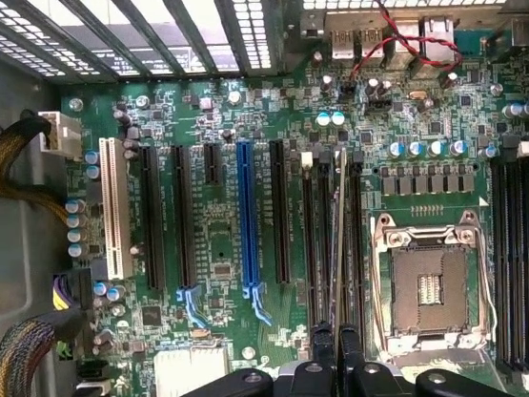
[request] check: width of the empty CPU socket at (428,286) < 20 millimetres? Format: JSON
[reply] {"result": false}
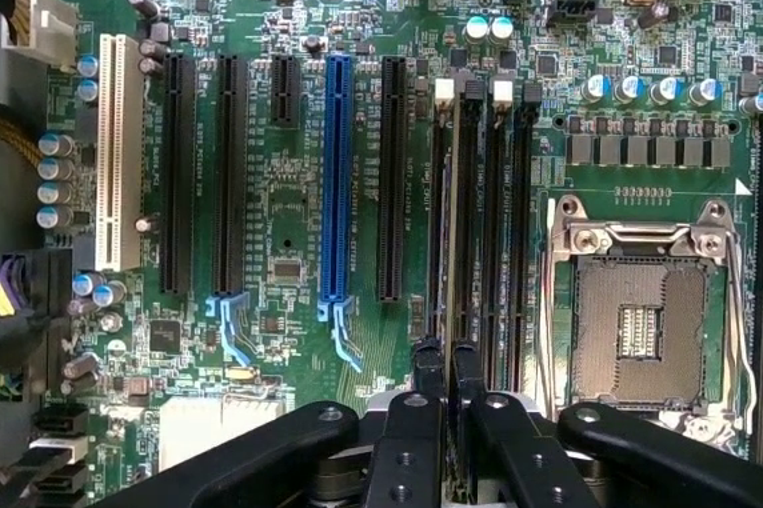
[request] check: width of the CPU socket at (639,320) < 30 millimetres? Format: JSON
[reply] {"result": false}
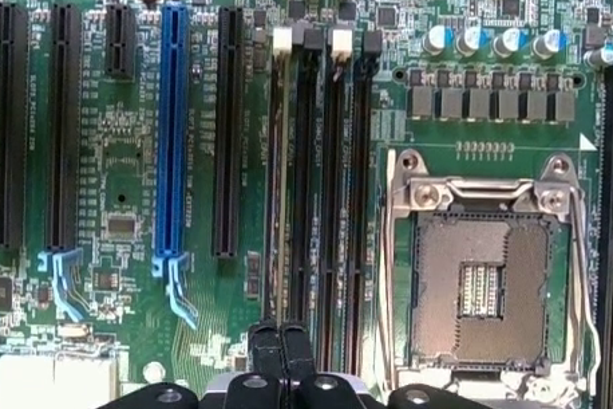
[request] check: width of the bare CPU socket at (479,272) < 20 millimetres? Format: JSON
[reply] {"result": false}
